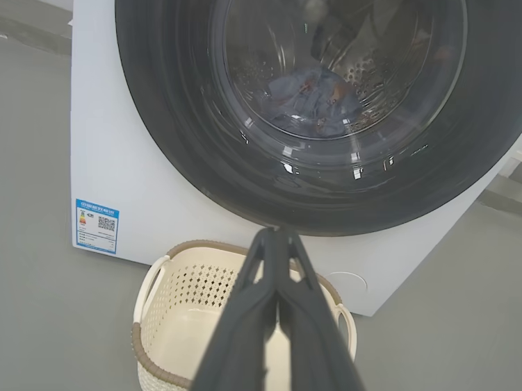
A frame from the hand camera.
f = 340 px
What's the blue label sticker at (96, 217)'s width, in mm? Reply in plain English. The width of the blue label sticker at (96, 217) is 66 mm.
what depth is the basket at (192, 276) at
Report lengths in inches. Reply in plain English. The basket at (192, 276) is at a depth of 20.5 in.
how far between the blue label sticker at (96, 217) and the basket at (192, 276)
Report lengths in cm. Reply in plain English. The distance from the blue label sticker at (96, 217) to the basket at (192, 276) is 17.3 cm.
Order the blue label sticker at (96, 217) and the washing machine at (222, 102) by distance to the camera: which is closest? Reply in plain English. Between the blue label sticker at (96, 217) and the washing machine at (222, 102), the lens is nearest to the washing machine.
